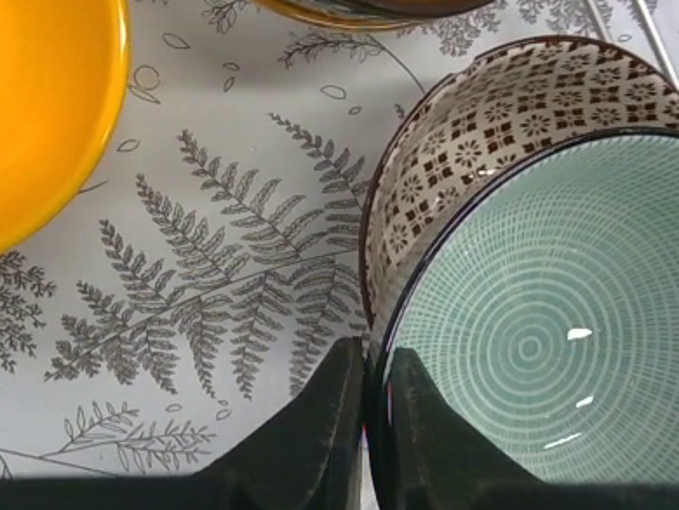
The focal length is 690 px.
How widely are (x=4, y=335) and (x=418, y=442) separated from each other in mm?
171

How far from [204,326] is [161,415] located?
34 millimetres

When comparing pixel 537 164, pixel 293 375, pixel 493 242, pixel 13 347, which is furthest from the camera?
pixel 293 375

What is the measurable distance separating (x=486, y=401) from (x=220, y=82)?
127mm

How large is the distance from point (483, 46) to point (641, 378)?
125 mm

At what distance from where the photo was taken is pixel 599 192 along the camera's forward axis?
161mm

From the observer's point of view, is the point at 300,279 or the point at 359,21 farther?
the point at 300,279

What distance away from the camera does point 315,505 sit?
69 mm

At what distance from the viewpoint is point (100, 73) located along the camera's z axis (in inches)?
6.26

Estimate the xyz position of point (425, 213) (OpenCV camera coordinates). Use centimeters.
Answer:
(2.9, -1.4, 23.0)

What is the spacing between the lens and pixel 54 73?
0.169m

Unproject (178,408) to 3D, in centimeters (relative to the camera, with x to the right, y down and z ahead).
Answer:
(-5.4, 5.2, 23.4)

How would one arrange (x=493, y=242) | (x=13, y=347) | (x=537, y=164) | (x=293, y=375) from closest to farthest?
(x=537, y=164)
(x=493, y=242)
(x=13, y=347)
(x=293, y=375)

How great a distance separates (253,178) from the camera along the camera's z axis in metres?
0.227

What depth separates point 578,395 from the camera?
18.8cm

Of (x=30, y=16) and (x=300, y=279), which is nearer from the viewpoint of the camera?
(x=30, y=16)

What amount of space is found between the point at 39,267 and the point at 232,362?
68 mm

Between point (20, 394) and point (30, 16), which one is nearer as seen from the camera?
point (30, 16)

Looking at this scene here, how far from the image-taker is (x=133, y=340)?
0.743ft

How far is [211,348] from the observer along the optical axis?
233 millimetres

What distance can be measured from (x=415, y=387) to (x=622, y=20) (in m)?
0.198

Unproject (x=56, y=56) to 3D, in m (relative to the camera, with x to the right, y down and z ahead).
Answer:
(-0.067, -0.047, 0.168)

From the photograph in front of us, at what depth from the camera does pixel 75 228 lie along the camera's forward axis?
0.216 m
